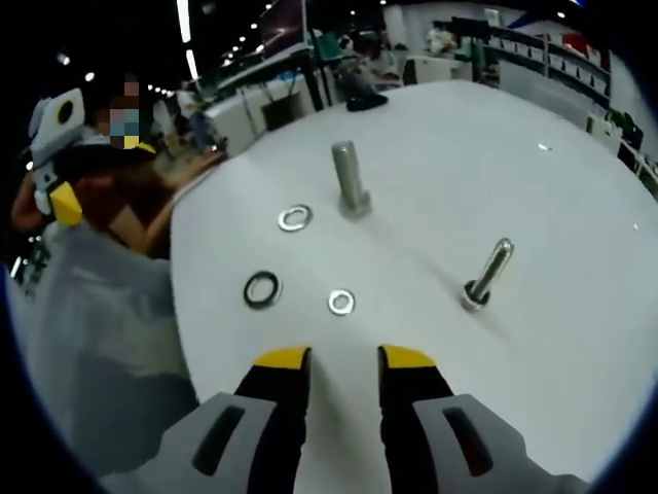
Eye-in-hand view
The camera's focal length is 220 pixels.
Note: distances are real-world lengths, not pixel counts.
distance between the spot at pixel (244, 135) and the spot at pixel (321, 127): 171.7 cm
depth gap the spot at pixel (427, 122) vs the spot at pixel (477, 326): 20.1 cm
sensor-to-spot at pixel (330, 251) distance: 18.1 cm
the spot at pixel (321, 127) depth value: 38.4 cm
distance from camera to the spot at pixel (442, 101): 40.8 cm
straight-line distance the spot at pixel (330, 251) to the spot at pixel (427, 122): 31.4 cm
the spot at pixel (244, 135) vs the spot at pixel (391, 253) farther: The spot at pixel (244, 135)
